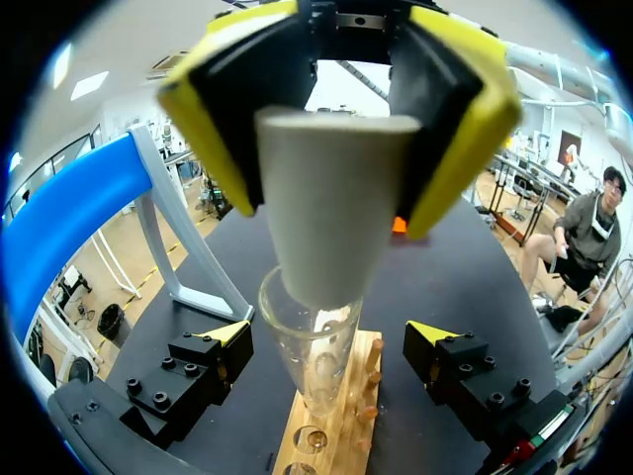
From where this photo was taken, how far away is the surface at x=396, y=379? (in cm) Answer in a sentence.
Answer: The camera depth at the surface at x=396, y=379 is 19.4 cm.
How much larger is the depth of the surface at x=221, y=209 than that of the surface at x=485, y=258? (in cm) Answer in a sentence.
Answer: Compared with the surface at x=485, y=258, the surface at x=221, y=209 is farther from the lens by 183.3 cm.
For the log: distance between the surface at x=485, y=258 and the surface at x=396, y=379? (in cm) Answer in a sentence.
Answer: The 3D distance between the surface at x=485, y=258 and the surface at x=396, y=379 comes to 30.9 cm.
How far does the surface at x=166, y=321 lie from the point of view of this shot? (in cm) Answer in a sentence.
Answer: Seen from the camera, the surface at x=166, y=321 lies at a depth of 25.2 cm.
